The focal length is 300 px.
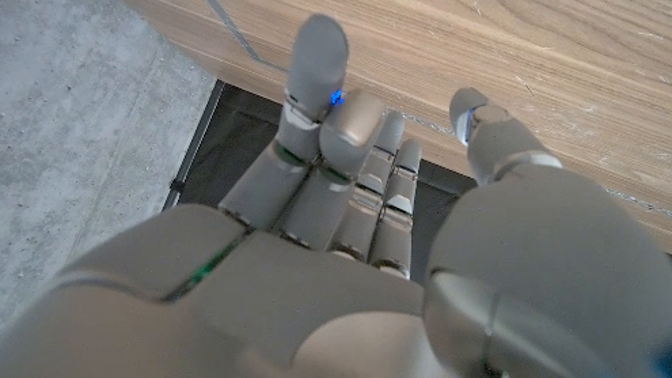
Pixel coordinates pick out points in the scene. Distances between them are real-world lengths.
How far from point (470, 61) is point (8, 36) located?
1.819 feet

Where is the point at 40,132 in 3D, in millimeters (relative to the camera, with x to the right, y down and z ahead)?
(-429, -78, 497)

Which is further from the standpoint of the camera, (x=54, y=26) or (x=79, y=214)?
(x=79, y=214)

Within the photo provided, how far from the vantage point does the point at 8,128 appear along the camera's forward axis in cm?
46.0

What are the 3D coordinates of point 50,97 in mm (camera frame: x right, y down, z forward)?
(-411, -125, 491)

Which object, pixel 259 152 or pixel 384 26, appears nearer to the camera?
pixel 384 26

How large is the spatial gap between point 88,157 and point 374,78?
51.8 cm

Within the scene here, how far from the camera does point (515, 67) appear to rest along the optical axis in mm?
249

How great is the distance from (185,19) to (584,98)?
0.529 m

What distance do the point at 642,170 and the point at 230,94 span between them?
826 mm

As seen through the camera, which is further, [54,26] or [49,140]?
[49,140]

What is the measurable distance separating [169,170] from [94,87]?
268 mm

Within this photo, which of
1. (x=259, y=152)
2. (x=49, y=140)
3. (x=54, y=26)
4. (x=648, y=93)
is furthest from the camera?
(x=259, y=152)

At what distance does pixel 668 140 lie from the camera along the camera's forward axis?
25.1 cm

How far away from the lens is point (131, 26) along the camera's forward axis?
560mm

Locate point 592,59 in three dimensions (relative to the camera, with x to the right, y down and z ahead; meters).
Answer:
(0.191, -0.089, 0.201)

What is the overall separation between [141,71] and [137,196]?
0.254 metres

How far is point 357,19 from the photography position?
28.5cm

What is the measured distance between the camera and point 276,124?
0.772 metres

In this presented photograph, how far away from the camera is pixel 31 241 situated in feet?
1.792

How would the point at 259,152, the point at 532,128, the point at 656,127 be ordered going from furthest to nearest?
the point at 259,152 > the point at 532,128 > the point at 656,127

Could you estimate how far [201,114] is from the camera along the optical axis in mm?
822

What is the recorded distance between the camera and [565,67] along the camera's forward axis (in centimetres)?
22.2
